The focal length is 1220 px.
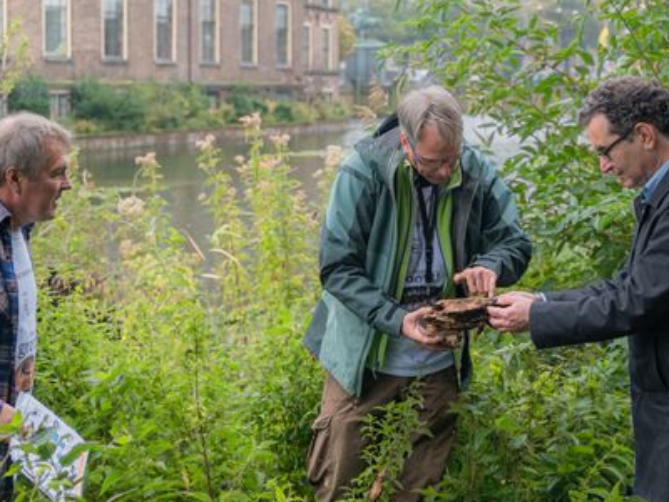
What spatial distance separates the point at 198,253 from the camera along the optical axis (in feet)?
21.0

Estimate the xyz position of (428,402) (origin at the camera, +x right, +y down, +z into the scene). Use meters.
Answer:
(0.30, 0.49, 3.91)

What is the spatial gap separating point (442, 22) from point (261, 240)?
242 cm

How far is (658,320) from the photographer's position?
300 centimetres

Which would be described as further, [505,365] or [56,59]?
[56,59]

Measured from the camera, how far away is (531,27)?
4835 mm

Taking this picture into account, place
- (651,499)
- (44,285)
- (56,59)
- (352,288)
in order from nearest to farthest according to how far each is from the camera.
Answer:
(651,499)
(352,288)
(44,285)
(56,59)

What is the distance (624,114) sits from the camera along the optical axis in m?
3.10

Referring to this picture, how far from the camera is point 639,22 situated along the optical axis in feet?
14.8

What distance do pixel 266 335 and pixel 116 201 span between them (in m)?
2.77

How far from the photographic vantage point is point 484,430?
369cm

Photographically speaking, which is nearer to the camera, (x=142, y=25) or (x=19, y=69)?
(x=19, y=69)

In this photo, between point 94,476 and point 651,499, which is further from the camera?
point 651,499

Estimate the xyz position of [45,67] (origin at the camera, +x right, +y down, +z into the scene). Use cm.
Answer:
(-892, -567, 3815)

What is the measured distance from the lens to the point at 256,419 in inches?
175

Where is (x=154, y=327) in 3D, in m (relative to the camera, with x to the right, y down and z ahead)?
(-0.71, 0.30, 4.87)

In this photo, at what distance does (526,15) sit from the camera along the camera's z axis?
504cm

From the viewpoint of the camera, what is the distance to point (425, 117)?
142 inches

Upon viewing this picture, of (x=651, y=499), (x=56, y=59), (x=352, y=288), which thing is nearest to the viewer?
(x=651, y=499)

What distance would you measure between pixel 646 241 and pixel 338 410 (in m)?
1.27

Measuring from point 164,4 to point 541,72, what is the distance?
134ft

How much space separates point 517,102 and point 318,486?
69.3 inches

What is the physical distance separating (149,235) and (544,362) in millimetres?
2465
